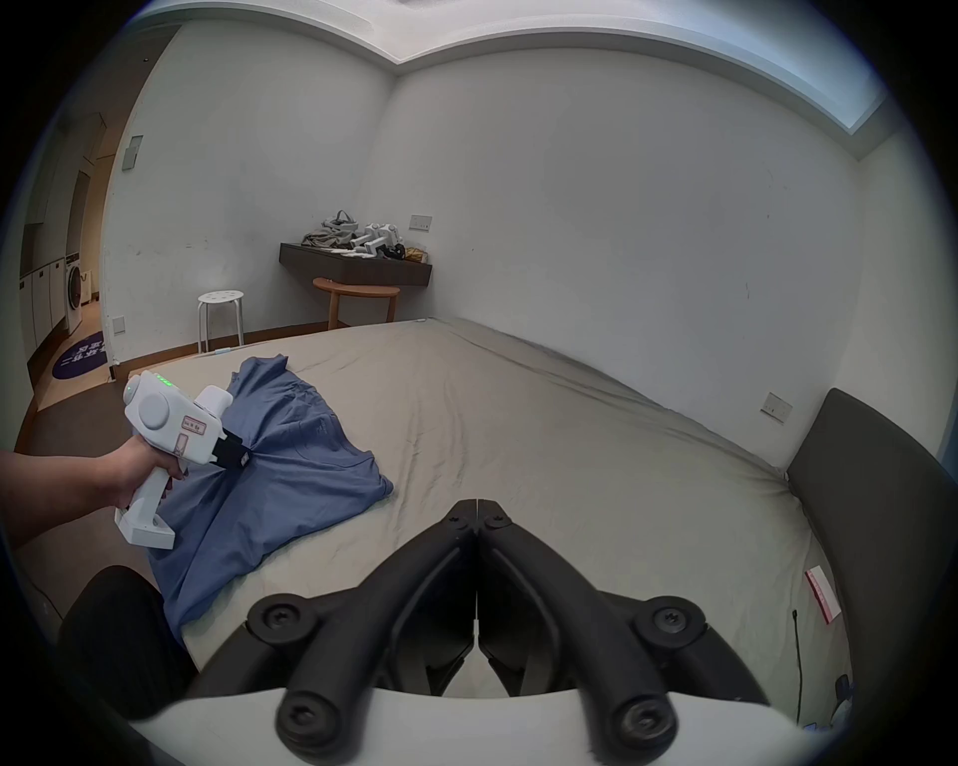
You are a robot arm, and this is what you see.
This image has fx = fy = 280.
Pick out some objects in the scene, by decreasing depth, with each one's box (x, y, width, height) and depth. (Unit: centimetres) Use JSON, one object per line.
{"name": "white wall socket", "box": [409, 215, 23, 17], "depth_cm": 158.1}
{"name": "wooden stool", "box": [312, 278, 88, 52], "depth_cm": 108.4}

